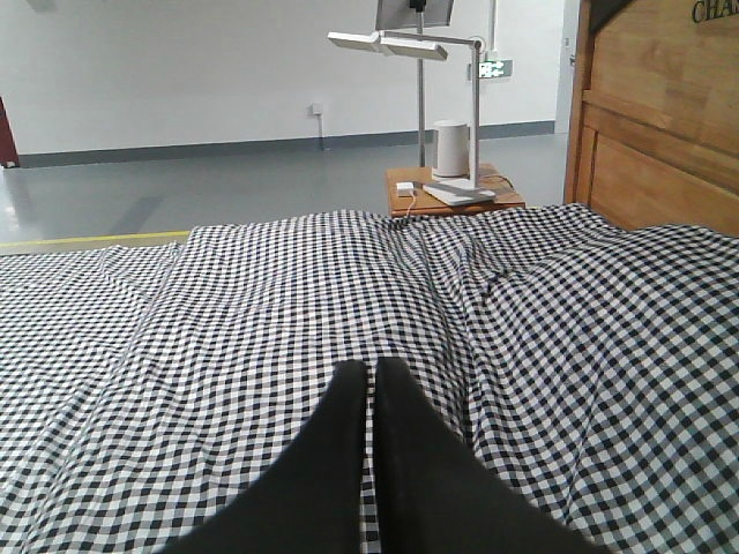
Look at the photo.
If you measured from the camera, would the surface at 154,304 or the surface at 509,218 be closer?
The surface at 154,304, it seems.
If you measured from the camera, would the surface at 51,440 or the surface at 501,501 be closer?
The surface at 501,501, it seems.
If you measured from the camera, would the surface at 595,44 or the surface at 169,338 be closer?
The surface at 169,338, it seems.
